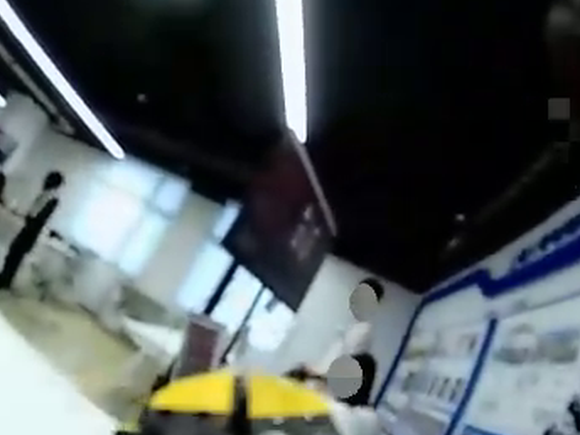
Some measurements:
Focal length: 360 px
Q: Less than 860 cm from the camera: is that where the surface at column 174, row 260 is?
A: Yes
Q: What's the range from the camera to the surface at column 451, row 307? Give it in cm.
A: 324.2
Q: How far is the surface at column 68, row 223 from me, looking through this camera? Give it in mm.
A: 4526
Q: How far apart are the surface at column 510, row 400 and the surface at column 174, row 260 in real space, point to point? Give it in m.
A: 4.133
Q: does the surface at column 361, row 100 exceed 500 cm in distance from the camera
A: No
